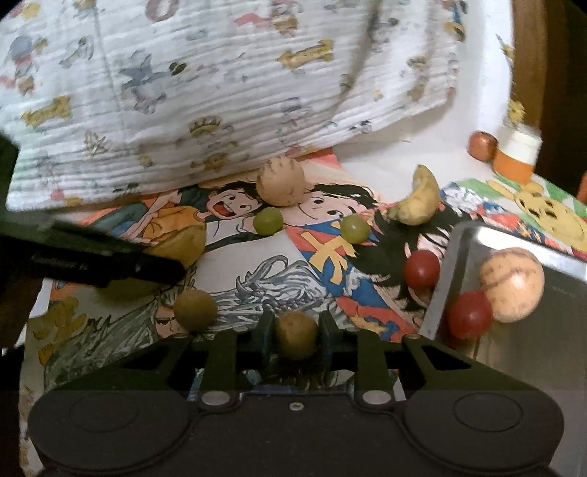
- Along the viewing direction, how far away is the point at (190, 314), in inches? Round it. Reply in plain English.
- The camera sees the point at (190, 314) at a depth of 6 in.
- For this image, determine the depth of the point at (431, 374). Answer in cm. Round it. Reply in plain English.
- Seen from the camera, the point at (431, 374) lies at a depth of 6 cm.
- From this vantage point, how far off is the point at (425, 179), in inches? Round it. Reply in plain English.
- The point at (425, 179) is at a depth of 11 in.
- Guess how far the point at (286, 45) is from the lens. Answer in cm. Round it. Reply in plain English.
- The camera is separated from the point at (286, 45) by 24 cm.
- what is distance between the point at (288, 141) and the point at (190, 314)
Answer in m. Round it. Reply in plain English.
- As the crow flies, the point at (288, 141) to the point at (190, 314) is 0.24 m.
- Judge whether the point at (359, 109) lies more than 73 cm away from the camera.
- nope
